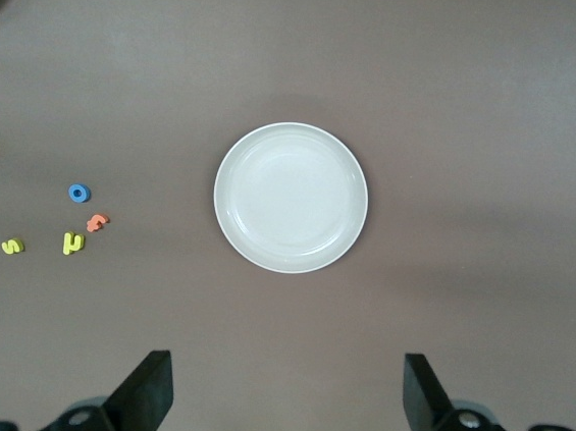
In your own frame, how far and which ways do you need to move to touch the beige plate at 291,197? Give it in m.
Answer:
left: 0.021, up: 0.046 and forward: 0.371
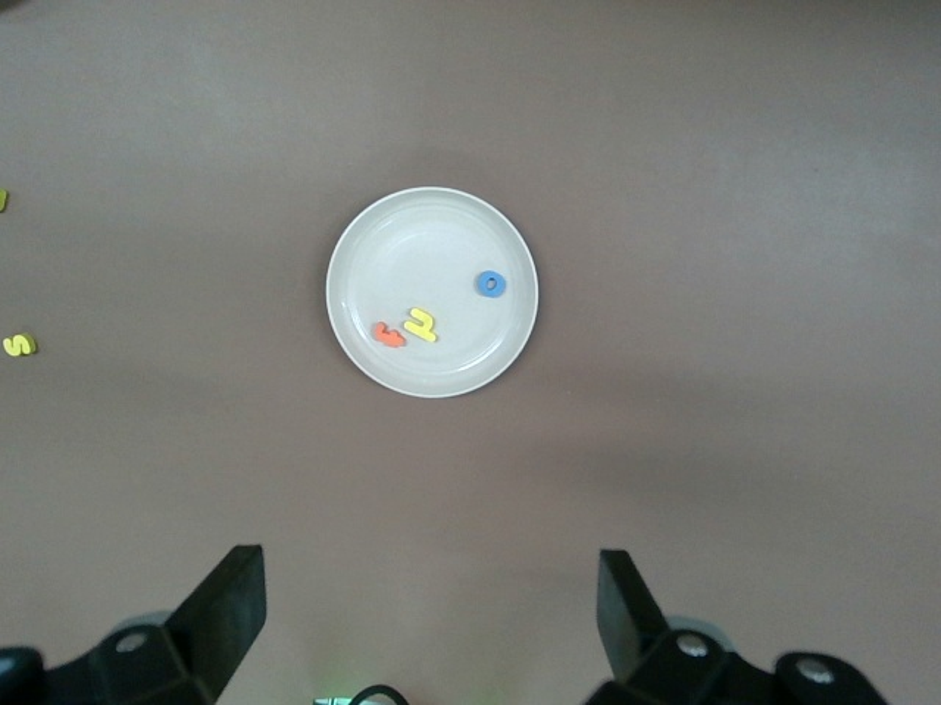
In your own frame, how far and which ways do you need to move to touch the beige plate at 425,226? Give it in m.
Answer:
left: 0.031, up: 0.136 and forward: 0.391
